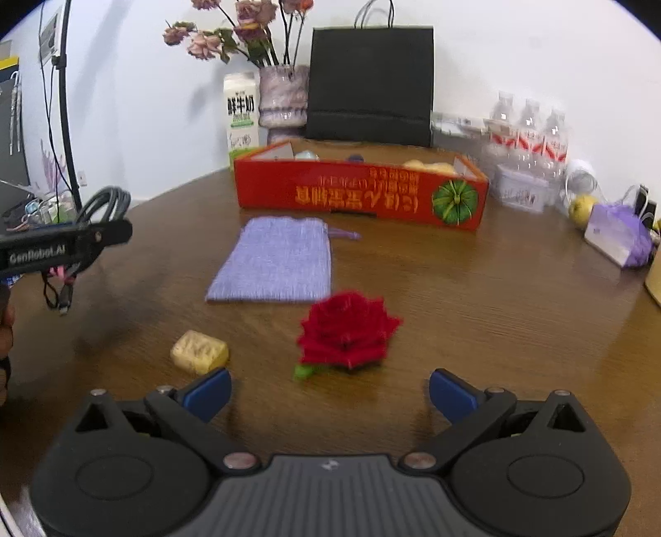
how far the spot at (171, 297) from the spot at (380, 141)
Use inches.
~19.2 in
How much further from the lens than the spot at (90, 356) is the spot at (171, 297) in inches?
~2.4 in
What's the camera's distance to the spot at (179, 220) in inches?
~15.0 in
